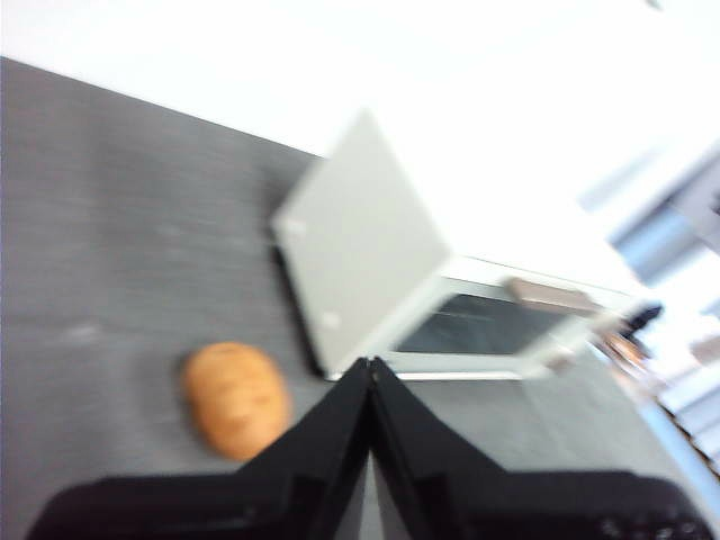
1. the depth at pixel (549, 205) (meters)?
0.597m
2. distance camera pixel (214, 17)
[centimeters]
58.7cm
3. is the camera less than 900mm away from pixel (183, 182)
yep
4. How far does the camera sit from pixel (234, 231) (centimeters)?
58.0cm
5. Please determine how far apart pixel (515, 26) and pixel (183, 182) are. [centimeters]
53.0cm
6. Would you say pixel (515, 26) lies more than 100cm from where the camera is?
nope
